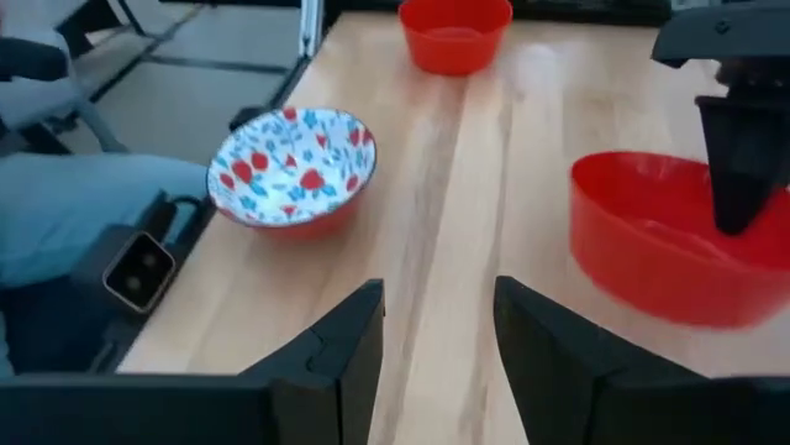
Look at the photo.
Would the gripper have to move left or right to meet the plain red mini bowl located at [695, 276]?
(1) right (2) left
1
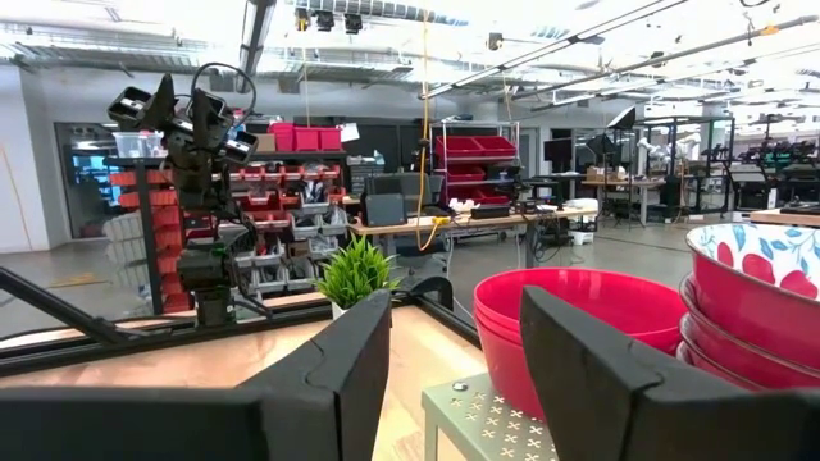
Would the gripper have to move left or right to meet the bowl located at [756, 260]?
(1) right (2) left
1
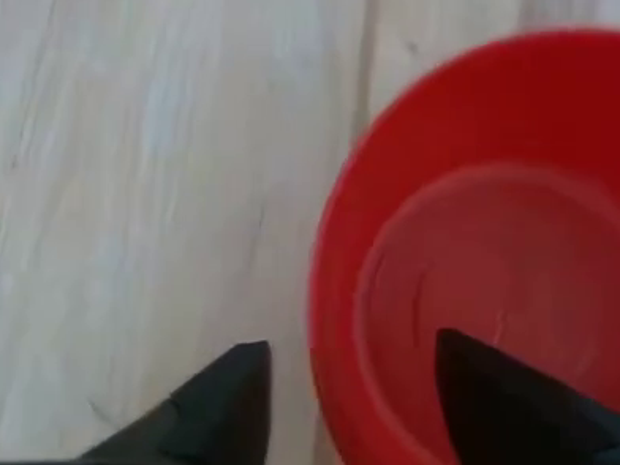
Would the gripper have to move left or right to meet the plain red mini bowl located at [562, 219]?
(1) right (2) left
1
